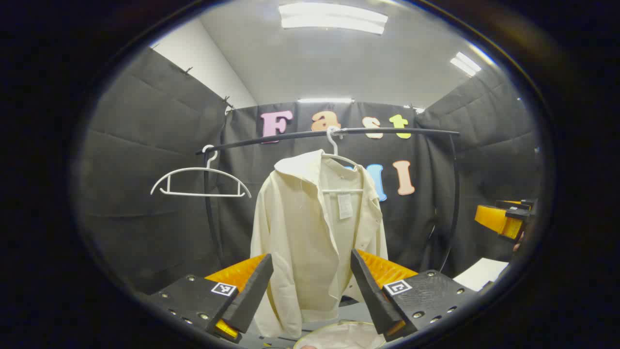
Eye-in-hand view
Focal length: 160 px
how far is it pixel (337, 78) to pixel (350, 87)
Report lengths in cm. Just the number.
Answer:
32.5
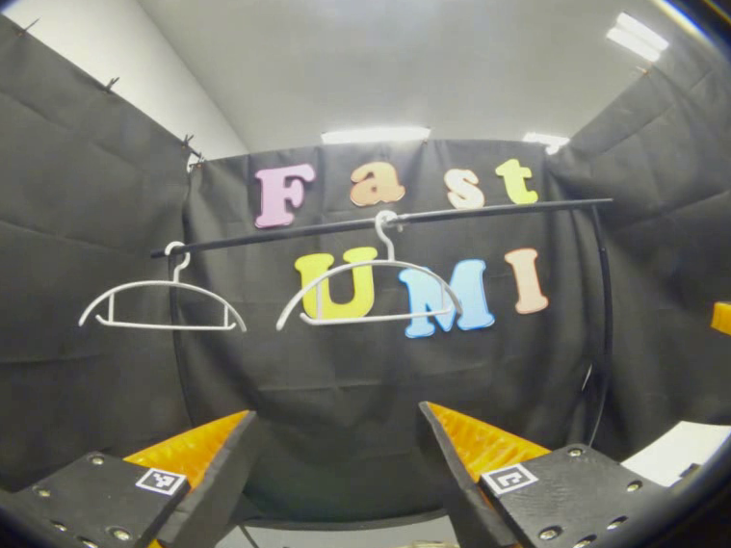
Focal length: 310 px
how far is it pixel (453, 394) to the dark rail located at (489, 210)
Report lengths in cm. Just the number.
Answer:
87.5
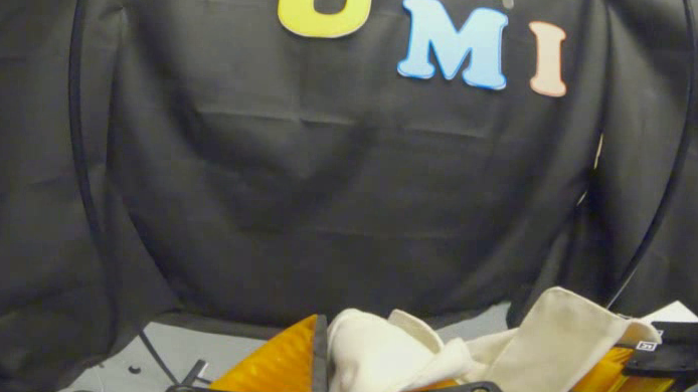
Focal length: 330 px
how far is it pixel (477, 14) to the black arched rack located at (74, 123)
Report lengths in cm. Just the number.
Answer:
109.2
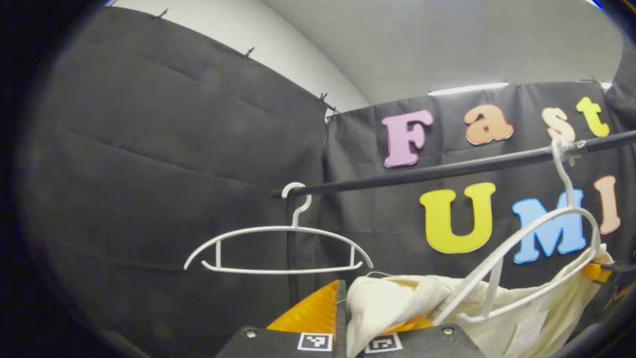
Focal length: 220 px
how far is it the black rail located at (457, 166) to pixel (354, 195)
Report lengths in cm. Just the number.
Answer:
85.8
